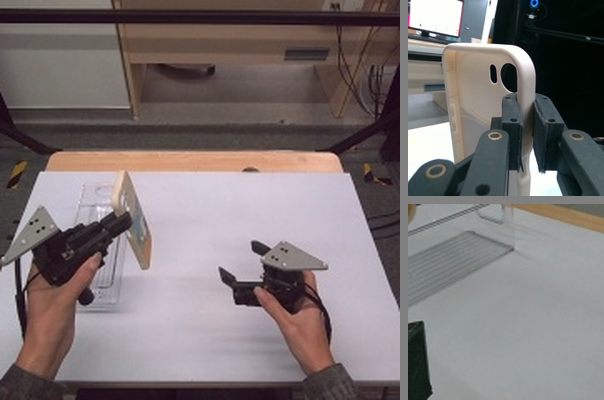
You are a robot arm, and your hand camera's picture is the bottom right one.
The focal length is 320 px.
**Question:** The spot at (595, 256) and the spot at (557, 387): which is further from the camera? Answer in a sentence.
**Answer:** Of the spot at (595, 256) and the spot at (557, 387), the camera is farther from the spot at (595, 256).

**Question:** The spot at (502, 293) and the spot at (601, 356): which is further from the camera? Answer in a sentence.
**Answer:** Of the spot at (502, 293) and the spot at (601, 356), the camera is farther from the spot at (502, 293).

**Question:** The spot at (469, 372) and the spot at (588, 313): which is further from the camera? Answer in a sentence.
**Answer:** Of the spot at (469, 372) and the spot at (588, 313), the camera is farther from the spot at (588, 313).

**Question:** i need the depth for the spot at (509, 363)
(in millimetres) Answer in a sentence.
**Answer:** In this image, the depth of the spot at (509, 363) is roughly 259 mm.

